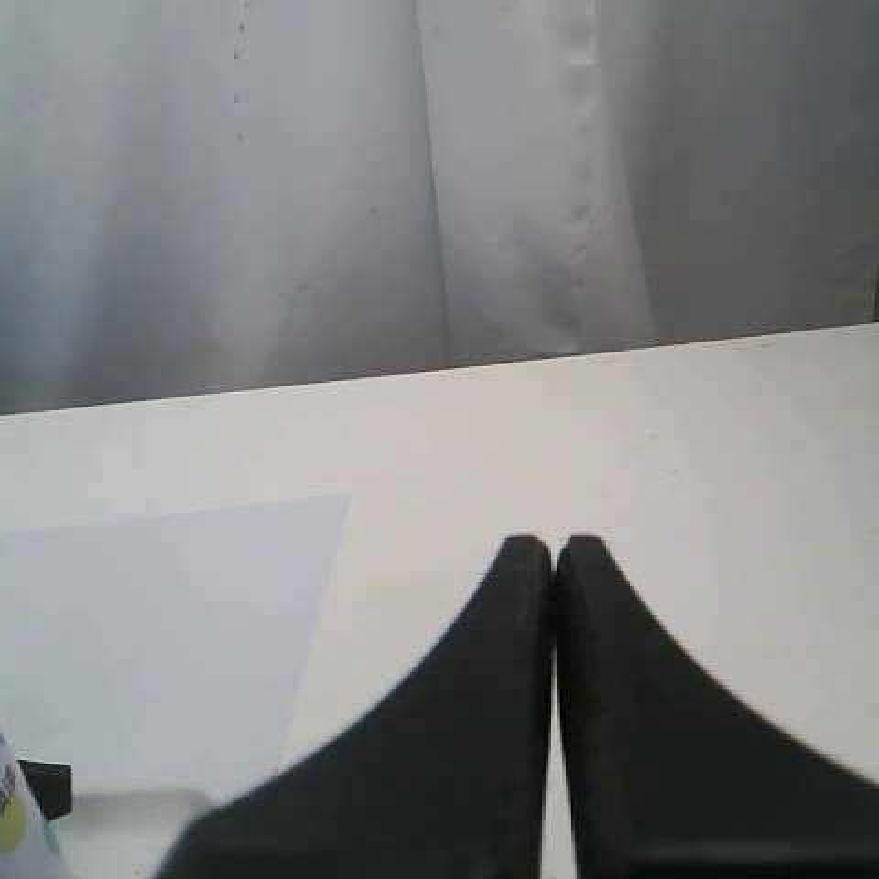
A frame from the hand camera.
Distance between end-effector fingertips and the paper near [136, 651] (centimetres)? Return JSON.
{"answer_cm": 40.5}
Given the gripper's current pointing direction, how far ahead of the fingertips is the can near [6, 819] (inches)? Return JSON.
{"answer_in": 4.6}
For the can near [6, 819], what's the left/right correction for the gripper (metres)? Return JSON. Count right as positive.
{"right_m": -0.163}
